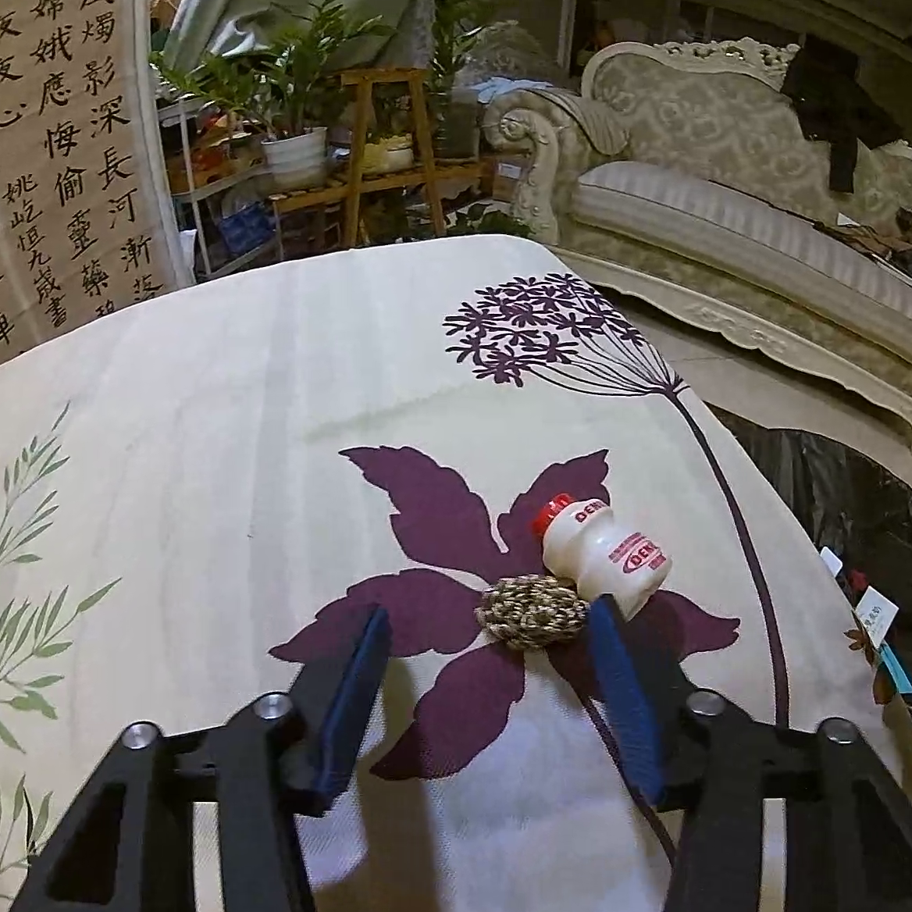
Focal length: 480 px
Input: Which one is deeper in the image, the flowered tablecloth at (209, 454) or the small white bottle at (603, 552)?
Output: flowered tablecloth
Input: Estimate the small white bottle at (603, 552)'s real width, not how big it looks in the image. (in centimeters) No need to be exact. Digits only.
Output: 2
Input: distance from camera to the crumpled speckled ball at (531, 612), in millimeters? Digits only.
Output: 128
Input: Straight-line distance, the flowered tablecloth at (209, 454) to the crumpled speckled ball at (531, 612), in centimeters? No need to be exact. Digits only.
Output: 14
